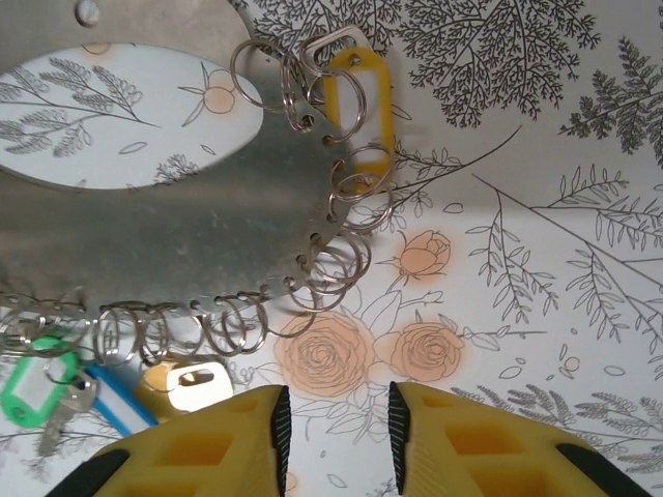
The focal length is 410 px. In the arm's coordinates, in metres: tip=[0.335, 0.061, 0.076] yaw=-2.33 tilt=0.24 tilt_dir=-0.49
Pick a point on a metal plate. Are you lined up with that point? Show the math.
Metal plate: at (224, 232)
Going straight down, the gripper lands at: (348, 305)
Error right in the picture ≈ -0.046 m
Error up in the picture ≈ 0.029 m
Picture right, in the arm's axes = (cos(yaw), sin(yaw)) = (cos(-2.33), sin(-2.33)) = (-0.688, -0.725)
Picture up, in the arm's axes = (-sin(yaw), cos(yaw)) = (0.725, -0.688)
Move = error right * picture right + error up * picture up = -0.046 * (-0.688, -0.725) + 0.029 * (0.725, -0.688) = (0.053, 0.013) m
New position = tip + move = (0.335, 0.061) + (0.053, 0.013) = (0.388, 0.074) m
Length of the move = sqrt(0.053^2 + 0.013^2) = 0.055 m
Lined up (within 0.02 m)? 0.055 >= 0.02, so no
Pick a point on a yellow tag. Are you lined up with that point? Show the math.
Yellow tag: at (359, 61)
Going straight down, the gripper lands at: (348, 305)
Error right in the picture ≈ 0.006 m
Error up in the picture ≈ 0.088 m
Picture right, in the arm's axes = (cos(yaw), sin(yaw)) = (cos(-2.33), sin(-2.33)) = (-0.688, -0.725)
Picture up, in the arm's axes = (-sin(yaw), cos(yaw)) = (0.725, -0.688)
Move = error right * picture right + error up * picture up = 0.006 * (-0.688, -0.725) + 0.088 * (0.725, -0.688) = (0.060, -0.065) m
New position = tip + move = (0.335, 0.061) + (0.060, -0.065) = (0.395, -0.004) m
Length of the move = sqrt(0.060^2 + (-0.065)^2) = 0.088 m
Lined up (within 0.02 m)? 0.088 >= 0.02, so no
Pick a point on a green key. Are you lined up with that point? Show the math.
Green key: at (31, 398)
Going straight down, the gripper lands at: (348, 305)
Error right in the picture ≈ -0.138 m
Error up in the picture ≈ -0.042 m
Picture right, in the arm's axes = (cos(yaw), sin(yaw)) = (cos(-2.33), sin(-2.33)) = (-0.688, -0.725)
Picture up, in the arm's axes = (-sin(yaw), cos(yaw)) = (0.725, -0.688)
Move = error right * picture right + error up * picture up = -0.138 * (-0.688, -0.725) + (-0.042) * (0.725, -0.688) = (0.064, 0.129) m
New position = tip + move = (0.335, 0.061) + (0.064, 0.129) = (0.399, 0.190) m
Length of the move = sqrt(0.064^2 + 0.129^2) = 0.144 m
Lined up (within 0.02 m)? 0.144 >= 0.02, so no
